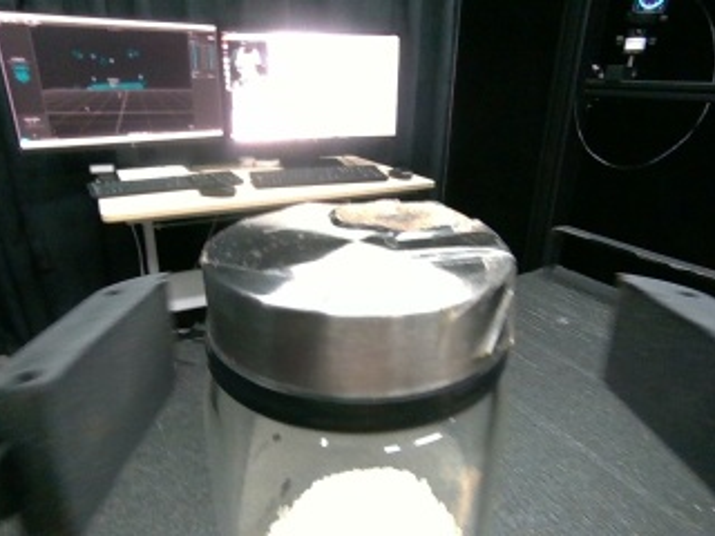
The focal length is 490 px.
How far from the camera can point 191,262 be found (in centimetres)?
188.0

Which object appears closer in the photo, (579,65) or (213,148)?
(579,65)

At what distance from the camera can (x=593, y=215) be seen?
4.421 feet

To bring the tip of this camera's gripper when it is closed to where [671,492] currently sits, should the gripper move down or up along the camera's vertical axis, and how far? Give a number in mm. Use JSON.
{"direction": "down", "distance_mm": 76}

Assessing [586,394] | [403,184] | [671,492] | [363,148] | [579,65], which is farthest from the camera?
[363,148]

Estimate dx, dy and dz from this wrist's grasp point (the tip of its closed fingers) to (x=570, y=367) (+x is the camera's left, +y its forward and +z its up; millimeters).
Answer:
(-104, 142, -45)

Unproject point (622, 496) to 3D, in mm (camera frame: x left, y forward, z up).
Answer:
(-96, 178, -83)

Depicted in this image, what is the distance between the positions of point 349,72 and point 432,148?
2.206ft

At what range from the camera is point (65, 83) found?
1.44 meters

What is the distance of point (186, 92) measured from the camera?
1.64 metres

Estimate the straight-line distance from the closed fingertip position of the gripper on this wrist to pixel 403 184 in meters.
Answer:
1.54

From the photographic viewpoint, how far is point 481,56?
146.6 cm

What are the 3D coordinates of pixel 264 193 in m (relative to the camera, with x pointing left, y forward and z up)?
(0.288, 1.489, 0.232)

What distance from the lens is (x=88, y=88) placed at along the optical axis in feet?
4.83

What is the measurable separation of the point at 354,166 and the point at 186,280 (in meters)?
0.75

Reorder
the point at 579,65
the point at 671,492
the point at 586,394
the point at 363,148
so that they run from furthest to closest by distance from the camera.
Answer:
the point at 363,148
the point at 579,65
the point at 586,394
the point at 671,492

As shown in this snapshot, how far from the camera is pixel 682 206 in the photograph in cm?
117.2

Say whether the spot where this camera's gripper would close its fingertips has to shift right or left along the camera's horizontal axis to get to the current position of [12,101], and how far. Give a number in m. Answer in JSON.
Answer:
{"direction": "left", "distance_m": 1.020}

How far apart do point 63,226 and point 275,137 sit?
2.780 feet

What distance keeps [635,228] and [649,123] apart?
0.26 meters

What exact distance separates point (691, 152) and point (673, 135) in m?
0.06

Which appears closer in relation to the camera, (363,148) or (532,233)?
(532,233)

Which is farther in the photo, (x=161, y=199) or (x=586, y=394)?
(x=161, y=199)

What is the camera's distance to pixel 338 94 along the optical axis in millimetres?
1833

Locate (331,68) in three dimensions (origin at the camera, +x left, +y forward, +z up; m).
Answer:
(0.097, 1.792, 0.743)

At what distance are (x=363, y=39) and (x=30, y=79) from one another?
1110mm

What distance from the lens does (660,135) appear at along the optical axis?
3.907 feet
